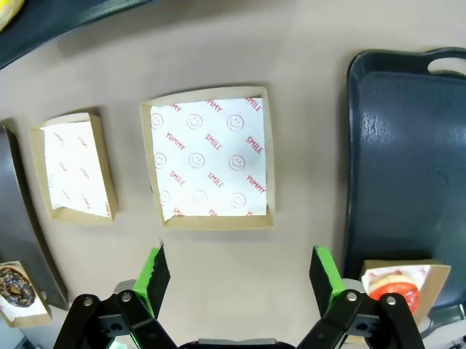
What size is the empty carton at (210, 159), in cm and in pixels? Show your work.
True size ≈ 15.6 cm
Opposite edges: (203, 89), (217, 229)
Size in pixels = √((217 − 203)² + (229 − 89)²) = 141 px
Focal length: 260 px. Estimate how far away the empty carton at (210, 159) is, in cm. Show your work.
Distance from the camera = focal length × true size / size in pixels = 260 × 15.6 / 141 = 28.8 cm
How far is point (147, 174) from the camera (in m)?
0.310
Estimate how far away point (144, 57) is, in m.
0.265
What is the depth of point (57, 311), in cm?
47.3
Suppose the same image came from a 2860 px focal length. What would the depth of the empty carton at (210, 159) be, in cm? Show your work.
Distance from the camera = focal length × true size / size in pixels = 2860 × 15.6 / 141 = 316.4 cm
